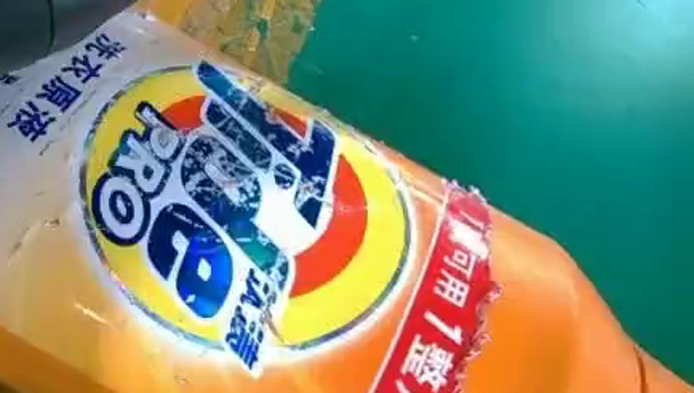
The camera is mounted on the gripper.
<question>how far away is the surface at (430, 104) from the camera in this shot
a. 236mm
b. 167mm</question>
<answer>a. 236mm</answer>
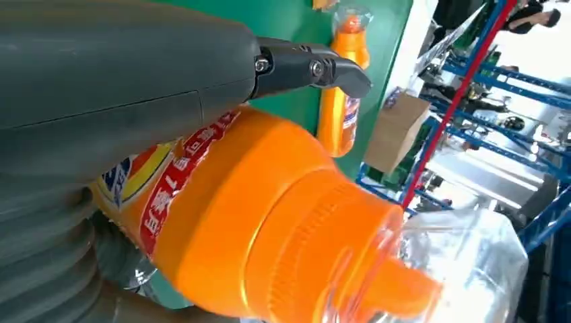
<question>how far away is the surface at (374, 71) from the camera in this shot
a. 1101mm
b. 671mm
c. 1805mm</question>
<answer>b. 671mm</answer>
